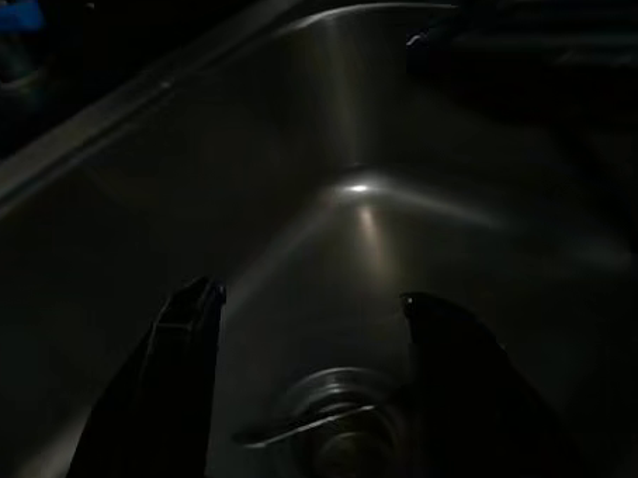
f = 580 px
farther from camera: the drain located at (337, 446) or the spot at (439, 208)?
spot at (439, 208)

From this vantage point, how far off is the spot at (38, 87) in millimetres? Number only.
378

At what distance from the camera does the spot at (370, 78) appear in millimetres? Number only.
475

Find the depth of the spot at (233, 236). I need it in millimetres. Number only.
484

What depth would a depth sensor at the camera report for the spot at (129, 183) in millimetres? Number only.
396

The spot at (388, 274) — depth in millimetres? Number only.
495

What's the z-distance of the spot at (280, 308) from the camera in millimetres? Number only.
486

